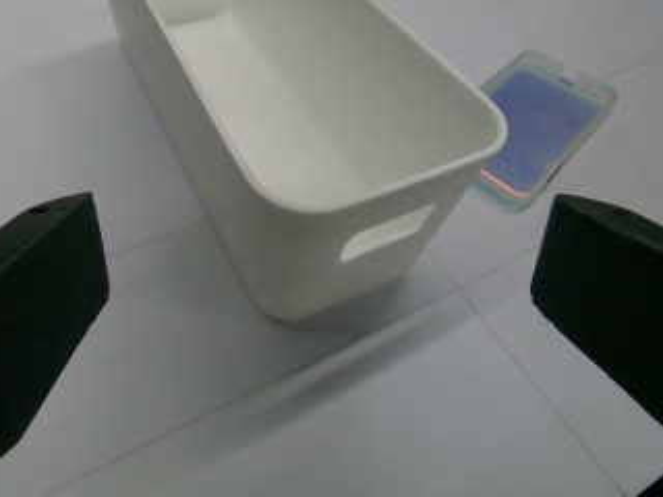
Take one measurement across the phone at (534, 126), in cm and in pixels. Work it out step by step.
True span ≈ 7.9 cm
Edge pixels: (485, 83), (568, 156)
Apparent span = √((568 − 485)² + (156 − 83)²) = 111 px
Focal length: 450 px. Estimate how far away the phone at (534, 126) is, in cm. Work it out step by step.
Depth = focal length × true span / apparent span = 450 × 7.9 / 111 = 32.0 cm
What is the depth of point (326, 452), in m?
0.18
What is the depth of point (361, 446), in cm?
18.5
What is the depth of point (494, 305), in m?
0.23
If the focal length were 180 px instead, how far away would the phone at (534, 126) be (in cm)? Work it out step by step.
Depth = focal length × true span / apparent span = 180 × 7.9 / 111 = 12.8 cm
